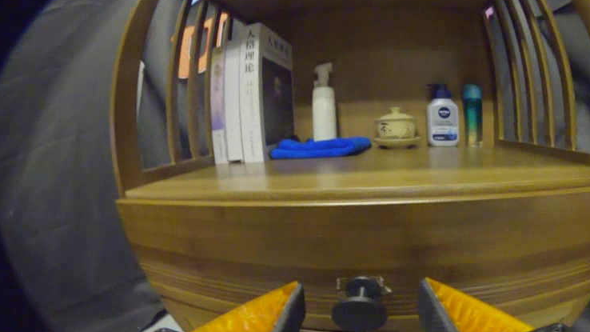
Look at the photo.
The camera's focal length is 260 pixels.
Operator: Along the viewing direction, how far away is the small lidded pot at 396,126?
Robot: 412 mm
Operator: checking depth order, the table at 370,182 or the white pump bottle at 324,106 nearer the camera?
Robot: The table
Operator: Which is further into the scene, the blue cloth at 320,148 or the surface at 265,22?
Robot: The surface at 265,22
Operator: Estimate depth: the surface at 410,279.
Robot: 167 mm
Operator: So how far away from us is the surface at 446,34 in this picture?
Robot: 413 mm
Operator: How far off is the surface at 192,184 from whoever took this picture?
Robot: 270 mm
